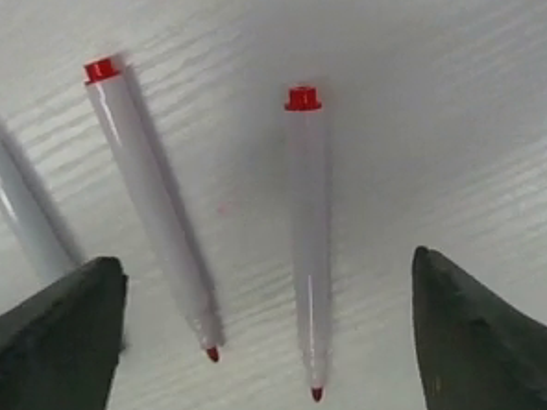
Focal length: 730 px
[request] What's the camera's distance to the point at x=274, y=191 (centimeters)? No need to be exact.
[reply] Around 20 centimeters.
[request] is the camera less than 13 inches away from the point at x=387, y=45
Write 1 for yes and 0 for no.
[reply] 1
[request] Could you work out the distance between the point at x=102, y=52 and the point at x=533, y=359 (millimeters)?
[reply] Around 139 millimeters.
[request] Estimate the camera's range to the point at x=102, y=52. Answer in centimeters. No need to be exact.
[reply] Around 19 centimeters.
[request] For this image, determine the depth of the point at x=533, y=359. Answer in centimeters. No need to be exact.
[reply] Around 9 centimeters.
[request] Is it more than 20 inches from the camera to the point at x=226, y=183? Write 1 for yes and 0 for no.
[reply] 0
